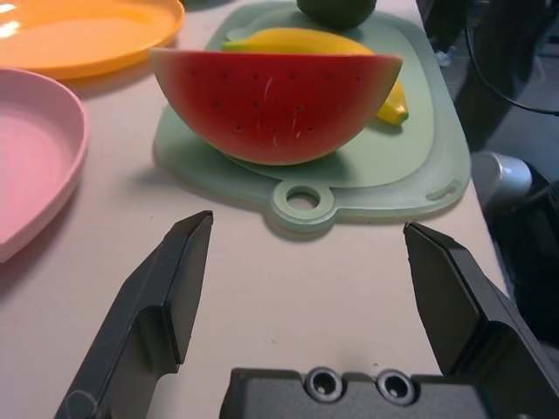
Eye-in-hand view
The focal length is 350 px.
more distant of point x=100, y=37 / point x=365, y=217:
Point x=100, y=37.
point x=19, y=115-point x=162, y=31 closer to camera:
Point x=19, y=115.
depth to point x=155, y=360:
8.5 cm.
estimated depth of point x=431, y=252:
10.5 cm.
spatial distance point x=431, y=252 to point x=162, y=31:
35.5 cm.
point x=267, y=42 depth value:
29.2 cm.
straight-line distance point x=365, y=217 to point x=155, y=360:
14.3 cm.
